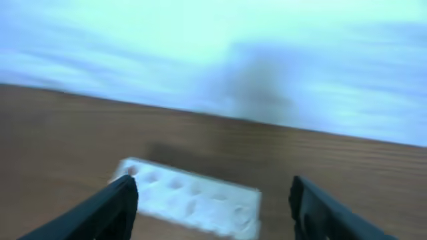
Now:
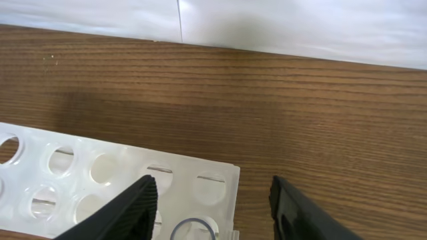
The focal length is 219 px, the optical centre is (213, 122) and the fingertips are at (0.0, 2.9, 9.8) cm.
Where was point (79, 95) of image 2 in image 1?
[162, 146]
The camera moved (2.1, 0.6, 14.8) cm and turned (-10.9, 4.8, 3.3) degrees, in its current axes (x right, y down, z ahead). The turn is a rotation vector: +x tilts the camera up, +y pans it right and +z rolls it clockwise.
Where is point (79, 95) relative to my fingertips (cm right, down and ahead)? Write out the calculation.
In image 1: (162, 146)
Lens distortion: small
With the camera's turn undone = (162, 146) rotated by (10.9, -4.8, -3.3) degrees = (143, 108)
Disparity in x = 143 - 79 = 64 px
Pixels from centre = 143 - 213 = -70 px
Depth = (focal length × move right - pixels from centre × move ahead) / disparity = (219 × 2.1 - (-70) × 14.8) / 64 = (459.9 - (-1036)) / 64 = 1495.9 / 64 = 23.4 cm
Right of the camera ≈ -14.5 cm
Down from the camera ≈ -2.9 cm
From the fingertips = (right, down, depth) - fingertips = (-14.5, -2.9, 23.4) - (0.0, 2.9, 9.8) = (-14.5, -5.8, 13.6) cm
Between the fingers? no
